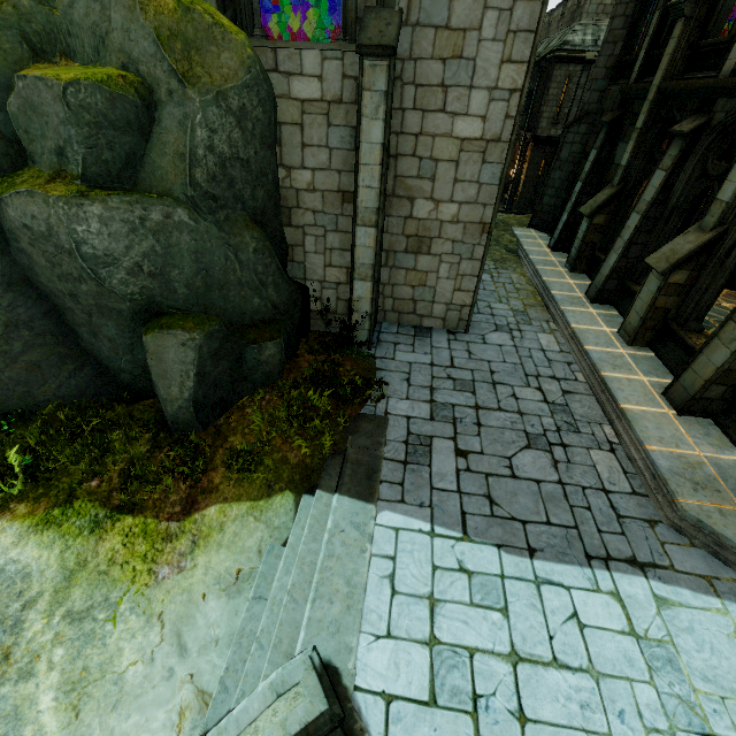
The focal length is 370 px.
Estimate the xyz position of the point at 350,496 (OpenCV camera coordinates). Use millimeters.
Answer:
(-286, 2061, 5914)

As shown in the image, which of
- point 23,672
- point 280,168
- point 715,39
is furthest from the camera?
point 715,39

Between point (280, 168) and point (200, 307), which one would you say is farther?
point (280, 168)

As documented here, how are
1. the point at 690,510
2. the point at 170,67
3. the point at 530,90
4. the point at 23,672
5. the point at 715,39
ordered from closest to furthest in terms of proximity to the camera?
the point at 23,672 < the point at 170,67 < the point at 690,510 < the point at 715,39 < the point at 530,90

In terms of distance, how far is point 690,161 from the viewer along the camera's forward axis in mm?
8969

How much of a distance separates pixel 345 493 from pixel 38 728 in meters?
4.36

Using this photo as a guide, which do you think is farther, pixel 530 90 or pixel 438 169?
pixel 530 90

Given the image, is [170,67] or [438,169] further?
[438,169]

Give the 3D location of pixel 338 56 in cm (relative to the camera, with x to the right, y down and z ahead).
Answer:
(-55, -582, 689)

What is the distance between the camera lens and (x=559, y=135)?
2530cm

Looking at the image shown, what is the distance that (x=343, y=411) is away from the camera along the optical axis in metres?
7.31

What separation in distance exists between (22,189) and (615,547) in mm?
9905

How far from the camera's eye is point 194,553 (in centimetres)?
566

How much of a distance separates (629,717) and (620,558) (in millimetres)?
1895

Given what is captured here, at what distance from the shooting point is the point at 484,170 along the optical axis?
8.01 m

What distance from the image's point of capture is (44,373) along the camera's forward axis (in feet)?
21.4

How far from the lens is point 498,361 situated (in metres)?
9.20

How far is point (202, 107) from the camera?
5496 millimetres

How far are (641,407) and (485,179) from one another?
5837 millimetres

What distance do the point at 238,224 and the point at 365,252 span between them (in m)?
2.81

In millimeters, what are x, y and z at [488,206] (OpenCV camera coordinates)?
(2748, -3694, 8414)

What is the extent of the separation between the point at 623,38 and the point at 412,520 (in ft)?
59.2

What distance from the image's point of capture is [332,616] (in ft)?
14.9
